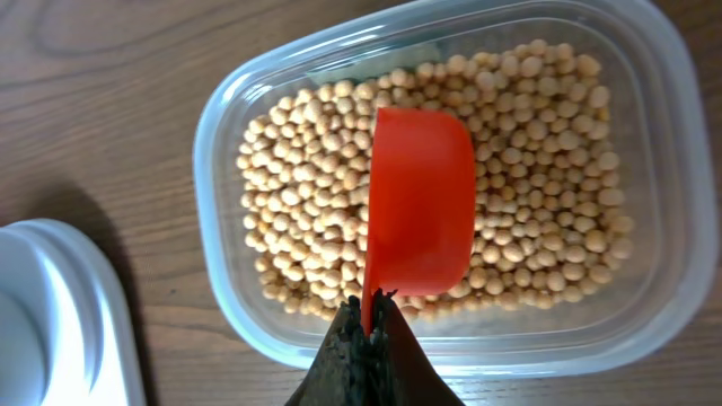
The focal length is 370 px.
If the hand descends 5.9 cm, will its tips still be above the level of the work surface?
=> yes
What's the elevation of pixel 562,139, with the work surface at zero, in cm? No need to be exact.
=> 5 cm
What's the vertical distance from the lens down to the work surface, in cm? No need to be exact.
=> 19 cm
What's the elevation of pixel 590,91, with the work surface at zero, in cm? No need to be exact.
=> 5 cm
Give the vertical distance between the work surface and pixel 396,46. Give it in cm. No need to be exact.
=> 6 cm
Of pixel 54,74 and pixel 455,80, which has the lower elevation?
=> pixel 54,74
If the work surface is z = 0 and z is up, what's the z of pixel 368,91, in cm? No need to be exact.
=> 5 cm
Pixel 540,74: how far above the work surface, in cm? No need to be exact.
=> 5 cm
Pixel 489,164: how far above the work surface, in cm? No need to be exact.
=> 4 cm
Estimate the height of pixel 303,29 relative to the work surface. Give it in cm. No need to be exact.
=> 0 cm
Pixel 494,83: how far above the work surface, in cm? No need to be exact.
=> 5 cm
